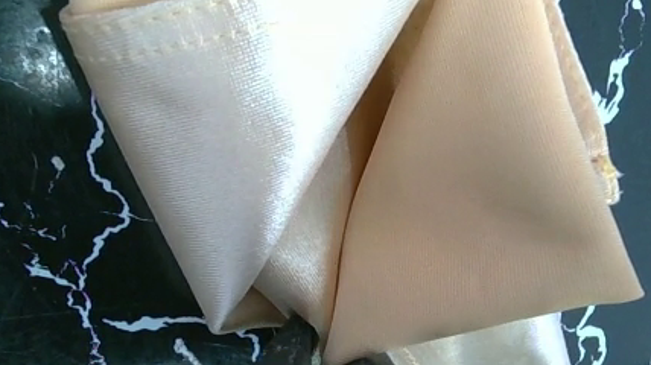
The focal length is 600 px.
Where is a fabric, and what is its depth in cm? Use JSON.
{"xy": [338, 78], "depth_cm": 11.4}
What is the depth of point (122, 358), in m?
0.129
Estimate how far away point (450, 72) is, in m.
0.123
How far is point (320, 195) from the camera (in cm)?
13.2
